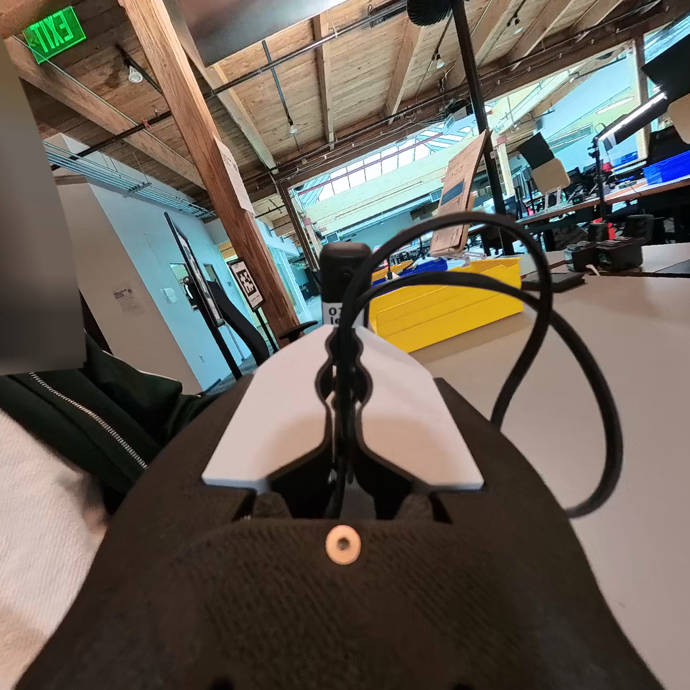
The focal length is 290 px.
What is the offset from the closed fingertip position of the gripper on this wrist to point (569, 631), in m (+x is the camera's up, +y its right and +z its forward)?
(-0.048, 0.033, -0.104)

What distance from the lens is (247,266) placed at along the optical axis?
180.7 cm

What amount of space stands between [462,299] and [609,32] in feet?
25.54

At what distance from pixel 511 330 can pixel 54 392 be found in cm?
61.4

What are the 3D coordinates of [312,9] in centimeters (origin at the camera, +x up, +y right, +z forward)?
(205.9, -19.7, 177.7)

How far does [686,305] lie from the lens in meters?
0.38

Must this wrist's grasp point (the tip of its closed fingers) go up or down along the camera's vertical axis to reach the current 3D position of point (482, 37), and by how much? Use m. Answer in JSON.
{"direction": "up", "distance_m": 4.454}

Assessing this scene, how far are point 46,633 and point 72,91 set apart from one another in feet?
13.63

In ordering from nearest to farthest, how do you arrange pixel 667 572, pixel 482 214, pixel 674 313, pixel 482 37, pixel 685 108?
pixel 482 214
pixel 667 572
pixel 674 313
pixel 685 108
pixel 482 37

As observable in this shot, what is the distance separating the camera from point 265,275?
190.7 centimetres

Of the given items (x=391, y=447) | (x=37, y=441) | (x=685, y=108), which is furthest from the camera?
(x=685, y=108)

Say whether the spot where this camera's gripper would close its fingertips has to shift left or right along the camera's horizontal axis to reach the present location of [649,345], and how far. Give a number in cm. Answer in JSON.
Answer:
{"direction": "right", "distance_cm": 34.4}

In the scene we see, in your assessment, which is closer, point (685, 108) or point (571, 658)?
point (571, 658)

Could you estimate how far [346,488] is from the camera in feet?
0.96

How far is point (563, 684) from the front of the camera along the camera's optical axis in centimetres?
3.8

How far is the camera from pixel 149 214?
4.33 metres

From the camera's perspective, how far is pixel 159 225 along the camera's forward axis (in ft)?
14.68

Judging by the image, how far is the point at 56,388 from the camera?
28.0 centimetres

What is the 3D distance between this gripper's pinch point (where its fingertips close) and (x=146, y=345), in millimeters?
4564

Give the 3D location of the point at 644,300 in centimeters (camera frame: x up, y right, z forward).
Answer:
(6.6, 44.5, 43.1)

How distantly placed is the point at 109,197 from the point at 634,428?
5.05 metres

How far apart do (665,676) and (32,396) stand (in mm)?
442

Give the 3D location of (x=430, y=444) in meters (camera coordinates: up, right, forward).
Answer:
(-0.025, 0.022, 0.074)

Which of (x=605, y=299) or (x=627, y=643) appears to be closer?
(x=627, y=643)

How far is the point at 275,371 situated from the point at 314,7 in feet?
8.80

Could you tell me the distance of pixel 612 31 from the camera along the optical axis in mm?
4748

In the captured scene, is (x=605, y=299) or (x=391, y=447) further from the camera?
(x=605, y=299)
